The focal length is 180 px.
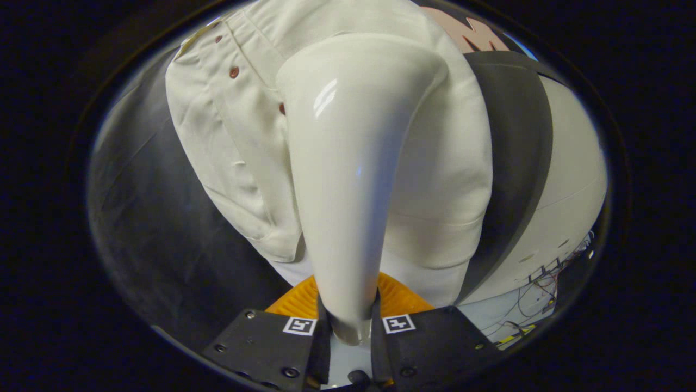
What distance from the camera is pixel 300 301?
0.291 feet

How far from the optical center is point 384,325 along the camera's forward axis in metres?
0.061

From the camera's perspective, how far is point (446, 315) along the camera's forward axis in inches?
2.33

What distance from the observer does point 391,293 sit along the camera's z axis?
0.098 metres

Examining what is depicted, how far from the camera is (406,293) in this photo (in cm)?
9.6

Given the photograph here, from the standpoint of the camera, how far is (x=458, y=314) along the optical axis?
0.189 feet

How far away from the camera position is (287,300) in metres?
0.088
